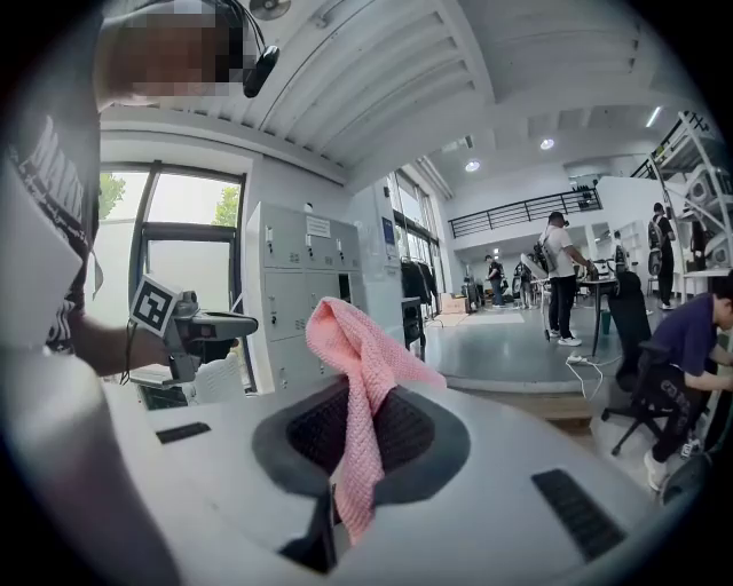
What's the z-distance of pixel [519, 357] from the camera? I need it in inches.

56.8

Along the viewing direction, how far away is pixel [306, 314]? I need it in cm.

112.5

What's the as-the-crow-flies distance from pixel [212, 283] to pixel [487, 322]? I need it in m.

4.457

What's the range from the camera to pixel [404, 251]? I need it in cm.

370.3

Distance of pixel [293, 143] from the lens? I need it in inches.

57.2

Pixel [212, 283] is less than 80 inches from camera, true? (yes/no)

Yes.

